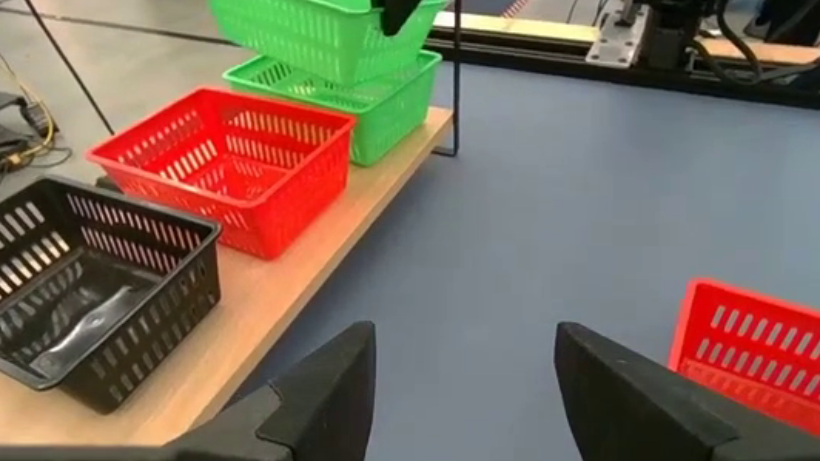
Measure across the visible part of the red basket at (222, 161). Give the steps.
Actual size ≈ 16.4 cm
Opposite edges: (99, 145), (340, 193)
Apparent size = √((340 - 99)² + (193 - 145)²) = 246 px
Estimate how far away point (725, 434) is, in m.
0.06
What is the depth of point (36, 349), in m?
0.29
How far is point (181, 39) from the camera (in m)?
3.30
